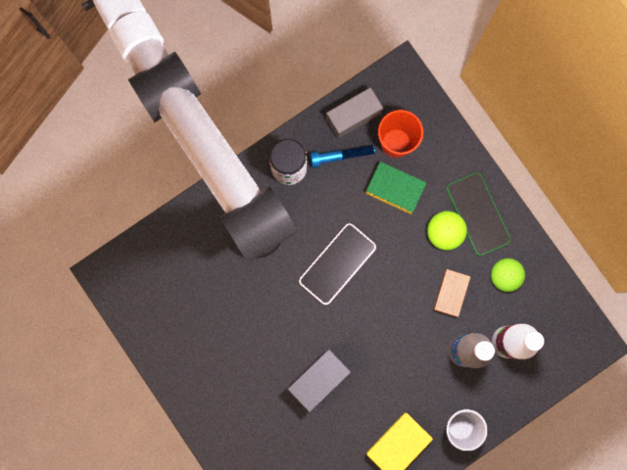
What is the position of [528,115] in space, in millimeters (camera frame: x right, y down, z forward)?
(537, -300, 2596)

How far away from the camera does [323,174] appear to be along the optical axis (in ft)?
6.444

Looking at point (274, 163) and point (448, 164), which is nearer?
point (274, 163)

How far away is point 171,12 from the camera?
2942 mm

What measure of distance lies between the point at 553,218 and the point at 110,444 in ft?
4.466

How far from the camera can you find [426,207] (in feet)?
6.424

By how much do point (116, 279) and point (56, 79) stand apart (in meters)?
1.037

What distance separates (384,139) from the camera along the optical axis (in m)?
1.968

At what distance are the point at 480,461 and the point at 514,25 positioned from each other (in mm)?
1188

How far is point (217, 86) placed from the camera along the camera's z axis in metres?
2.919

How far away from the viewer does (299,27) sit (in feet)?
9.639

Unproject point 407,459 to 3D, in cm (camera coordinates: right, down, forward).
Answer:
(16.9, 40.6, 187.7)

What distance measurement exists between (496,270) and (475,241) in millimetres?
75

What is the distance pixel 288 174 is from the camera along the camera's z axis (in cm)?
184.4

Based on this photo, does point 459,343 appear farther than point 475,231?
No

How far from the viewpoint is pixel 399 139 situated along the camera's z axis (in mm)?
1968

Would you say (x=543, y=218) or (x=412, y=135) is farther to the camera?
(x=543, y=218)
